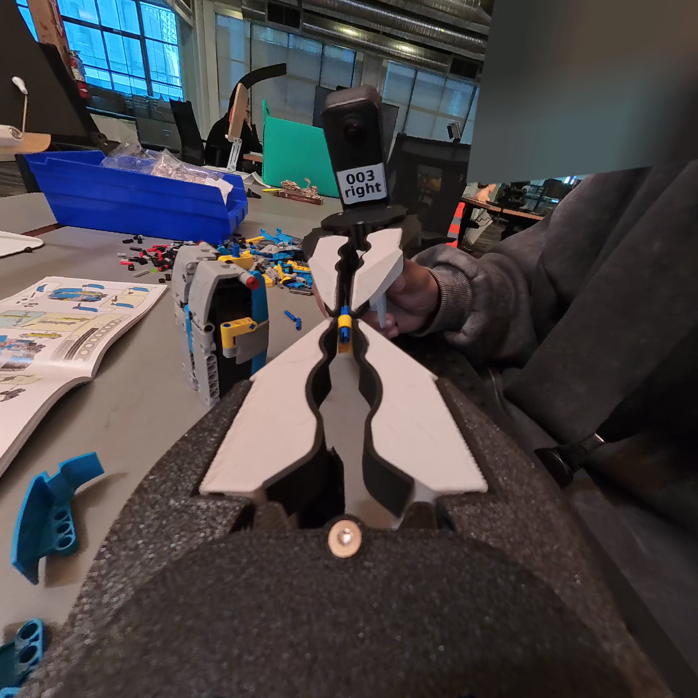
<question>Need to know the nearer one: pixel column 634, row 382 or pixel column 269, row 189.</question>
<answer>Pixel column 634, row 382</answer>
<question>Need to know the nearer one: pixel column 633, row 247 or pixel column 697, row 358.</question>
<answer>Pixel column 697, row 358</answer>
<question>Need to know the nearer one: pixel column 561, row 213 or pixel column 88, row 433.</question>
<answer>Pixel column 88, row 433</answer>
